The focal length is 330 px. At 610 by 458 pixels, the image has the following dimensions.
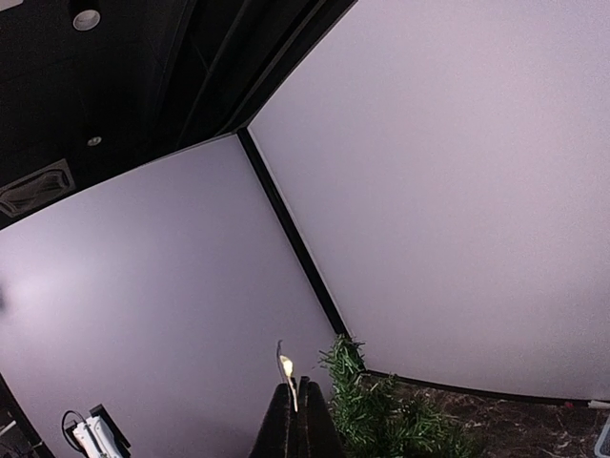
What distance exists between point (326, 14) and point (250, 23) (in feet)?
2.961

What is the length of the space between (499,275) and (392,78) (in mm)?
442

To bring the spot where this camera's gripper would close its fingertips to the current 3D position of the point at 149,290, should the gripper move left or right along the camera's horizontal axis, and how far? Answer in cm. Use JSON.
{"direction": "left", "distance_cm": 40.7}

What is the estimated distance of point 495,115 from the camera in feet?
1.479

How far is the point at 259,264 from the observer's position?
1013mm

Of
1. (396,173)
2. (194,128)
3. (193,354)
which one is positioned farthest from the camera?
(194,128)

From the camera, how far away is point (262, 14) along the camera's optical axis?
105.75 inches

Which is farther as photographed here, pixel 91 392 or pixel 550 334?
pixel 91 392

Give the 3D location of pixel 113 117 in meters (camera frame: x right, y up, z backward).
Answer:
(-1.926, 1.181, -2.951)

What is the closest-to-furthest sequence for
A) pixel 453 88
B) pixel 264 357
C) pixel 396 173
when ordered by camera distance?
pixel 453 88 < pixel 396 173 < pixel 264 357

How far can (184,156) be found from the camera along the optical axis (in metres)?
0.955

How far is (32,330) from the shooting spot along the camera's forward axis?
64.4 cm

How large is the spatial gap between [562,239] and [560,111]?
0.214 meters

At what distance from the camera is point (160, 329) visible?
82.7 cm

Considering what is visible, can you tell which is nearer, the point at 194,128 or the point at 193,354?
the point at 193,354

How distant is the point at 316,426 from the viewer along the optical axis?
0.067 meters

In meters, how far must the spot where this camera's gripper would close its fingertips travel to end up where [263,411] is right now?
0.977

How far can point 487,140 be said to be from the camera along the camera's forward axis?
481 millimetres

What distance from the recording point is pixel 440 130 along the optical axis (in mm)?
545

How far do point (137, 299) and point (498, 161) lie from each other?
0.904 meters

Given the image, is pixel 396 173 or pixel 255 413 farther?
pixel 255 413

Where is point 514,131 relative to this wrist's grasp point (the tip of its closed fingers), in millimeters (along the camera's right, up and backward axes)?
(355, 212, -342)

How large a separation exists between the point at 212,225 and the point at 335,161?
41.4cm

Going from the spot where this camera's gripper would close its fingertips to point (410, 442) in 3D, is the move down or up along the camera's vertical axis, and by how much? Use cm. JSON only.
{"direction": "down", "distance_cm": 18.2}

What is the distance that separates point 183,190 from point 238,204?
18.1 cm

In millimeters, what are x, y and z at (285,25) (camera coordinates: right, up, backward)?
(-96, 1822, -2530)

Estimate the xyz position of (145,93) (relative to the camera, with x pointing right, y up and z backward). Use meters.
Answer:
(-1.546, 1.400, -2.911)
